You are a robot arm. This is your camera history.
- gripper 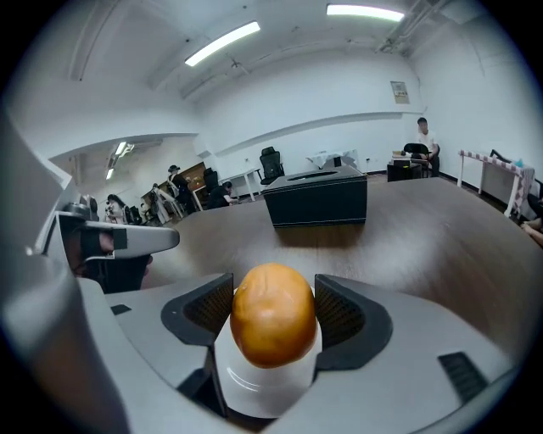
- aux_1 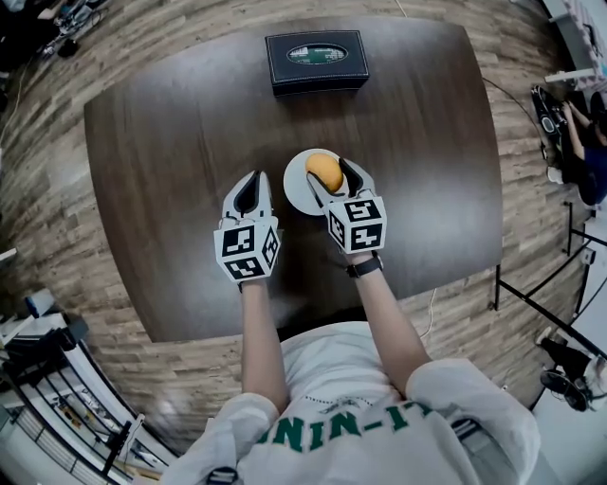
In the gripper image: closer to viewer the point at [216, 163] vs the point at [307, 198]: The point at [307, 198]
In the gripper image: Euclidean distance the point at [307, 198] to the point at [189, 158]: 4.79 m
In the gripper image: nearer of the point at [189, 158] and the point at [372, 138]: The point at [372, 138]
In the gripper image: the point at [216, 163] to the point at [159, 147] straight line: 2.96 m
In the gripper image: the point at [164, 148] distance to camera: 3.73 m
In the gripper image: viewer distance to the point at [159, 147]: 3.73 m
